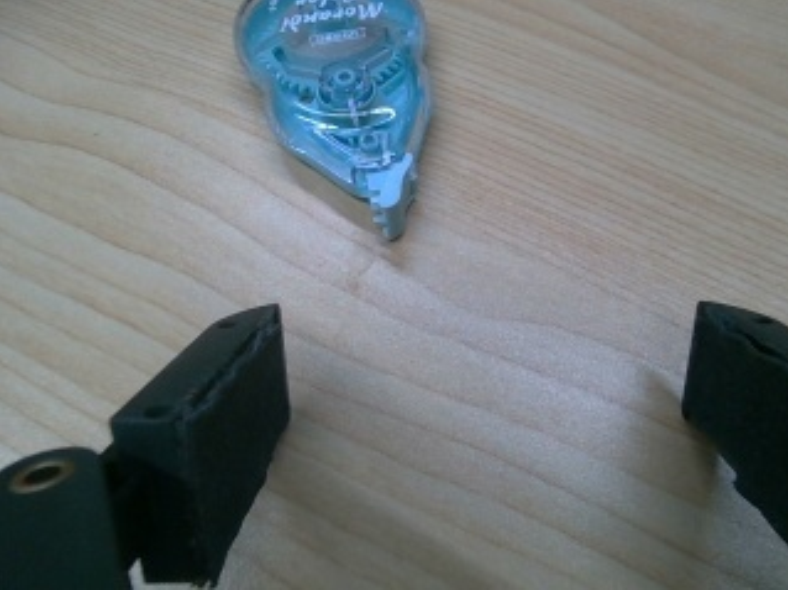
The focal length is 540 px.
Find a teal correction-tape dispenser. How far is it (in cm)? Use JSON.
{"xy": [332, 50], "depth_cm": 14.0}
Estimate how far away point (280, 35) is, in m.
0.14
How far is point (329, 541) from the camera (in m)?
0.09
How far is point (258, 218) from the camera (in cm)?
12.6
